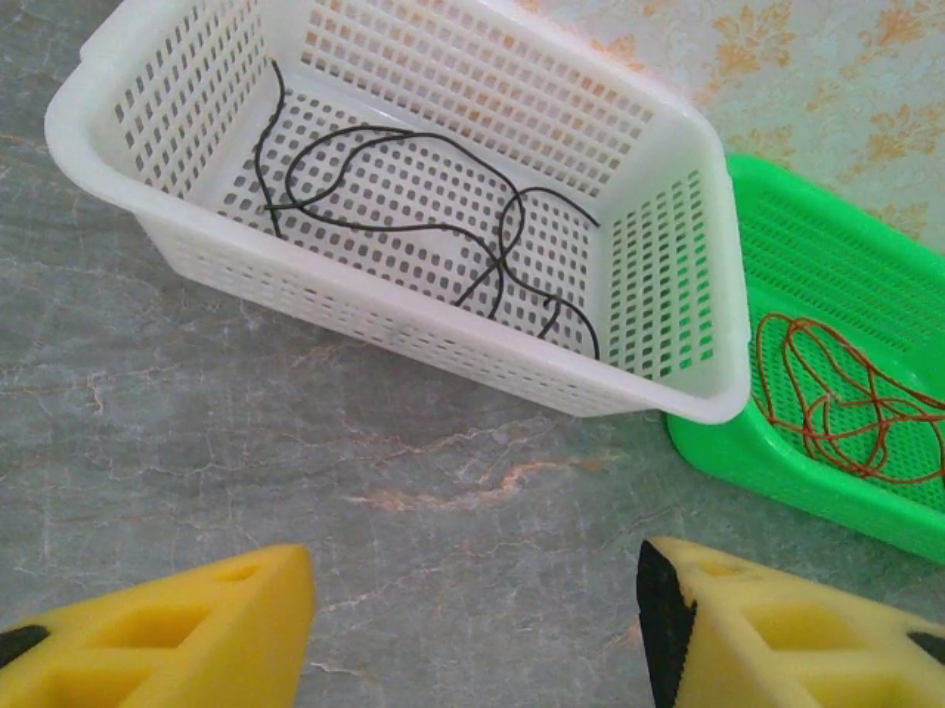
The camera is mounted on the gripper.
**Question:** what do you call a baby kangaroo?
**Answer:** a joey

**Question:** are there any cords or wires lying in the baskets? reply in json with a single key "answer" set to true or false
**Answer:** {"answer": true}

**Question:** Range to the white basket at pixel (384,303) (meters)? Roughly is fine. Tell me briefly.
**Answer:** Around 0.25 meters.

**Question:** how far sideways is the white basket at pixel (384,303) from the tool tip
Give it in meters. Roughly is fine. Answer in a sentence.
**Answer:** It comes to 0.04 meters to the left.

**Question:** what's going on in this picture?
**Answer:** a white plastic basket holding black cords and a green one holding reddish-orange cords sit on a grey marbled surface, with yellow gripper fingers at the bottom of the view.

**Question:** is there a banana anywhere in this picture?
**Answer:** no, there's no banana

